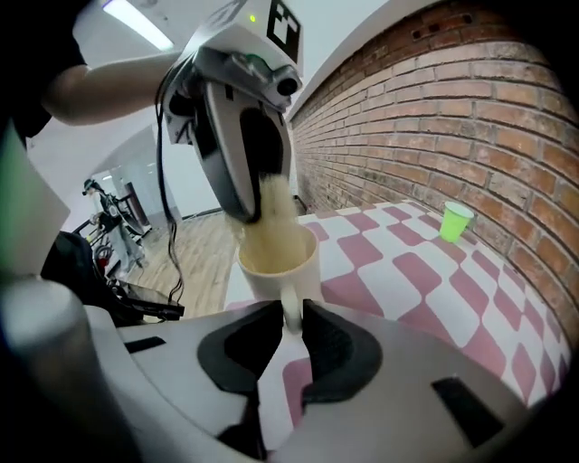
[request] By what amount is the spot at pixel (365, 245) deeper than the spot at pixel (264, 112)? No need to be exact.
[reply] About 16 centimeters.
[request] Estimate how far from the lens the spot at pixel (271, 286) is. No need to be exact.
[reply] About 12 centimeters.
[request] Where along the depth axis is the spot at pixel (175, 208), counting from the camera? No need to be exact.
[reply] About 247 centimeters.
[request] how far is the spot at pixel (319, 192) from the spot at pixel (175, 208) in real life
No need to be exact.
[reply] About 305 centimeters.
